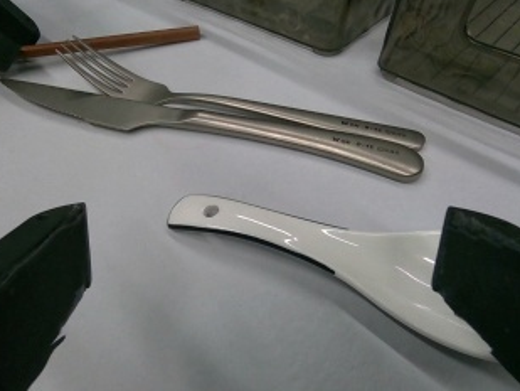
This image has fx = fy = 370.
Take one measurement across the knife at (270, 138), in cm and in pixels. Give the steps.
True span ~ 21.5 cm
Endpoints: (15, 92), (423, 166)
Apparent span = sqrt((423 - 15)**2 + (166 - 92)**2) = 415 px
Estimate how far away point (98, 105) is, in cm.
19.5
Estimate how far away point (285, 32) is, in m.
0.226
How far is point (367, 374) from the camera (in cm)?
10.9
